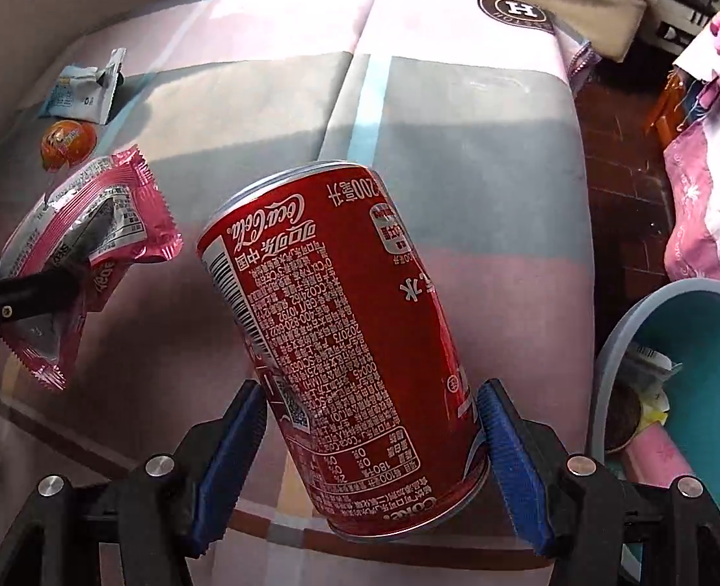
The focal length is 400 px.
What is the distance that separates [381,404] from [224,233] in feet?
0.17

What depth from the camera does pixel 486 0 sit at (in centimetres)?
28.6

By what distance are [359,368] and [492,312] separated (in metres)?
0.11

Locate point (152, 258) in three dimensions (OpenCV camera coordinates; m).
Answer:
(-0.086, -0.014, 0.150)

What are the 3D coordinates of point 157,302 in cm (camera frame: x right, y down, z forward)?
(-10.9, 0.5, 19.6)

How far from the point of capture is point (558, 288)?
0.588ft

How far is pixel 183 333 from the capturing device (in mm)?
188

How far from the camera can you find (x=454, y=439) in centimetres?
9.0

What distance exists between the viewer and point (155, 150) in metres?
0.24

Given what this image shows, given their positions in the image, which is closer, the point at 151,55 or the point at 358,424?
the point at 358,424

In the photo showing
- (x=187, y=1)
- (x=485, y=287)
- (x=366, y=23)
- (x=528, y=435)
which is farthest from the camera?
(x=187, y=1)

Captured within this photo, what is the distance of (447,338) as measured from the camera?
0.321ft

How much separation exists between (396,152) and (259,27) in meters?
0.20

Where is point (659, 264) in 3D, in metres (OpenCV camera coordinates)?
(0.639, -0.059, 0.679)

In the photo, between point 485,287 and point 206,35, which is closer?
point 485,287

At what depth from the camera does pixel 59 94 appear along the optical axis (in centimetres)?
26.5

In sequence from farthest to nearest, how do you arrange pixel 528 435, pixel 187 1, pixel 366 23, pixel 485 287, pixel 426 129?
pixel 187 1
pixel 366 23
pixel 426 129
pixel 485 287
pixel 528 435

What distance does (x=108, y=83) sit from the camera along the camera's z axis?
0.26 metres

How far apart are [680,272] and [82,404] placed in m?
0.71

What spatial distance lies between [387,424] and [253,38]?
331 millimetres

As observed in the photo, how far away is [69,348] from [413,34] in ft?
1.03

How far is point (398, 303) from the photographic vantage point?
89mm

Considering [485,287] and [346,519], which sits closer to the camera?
[346,519]
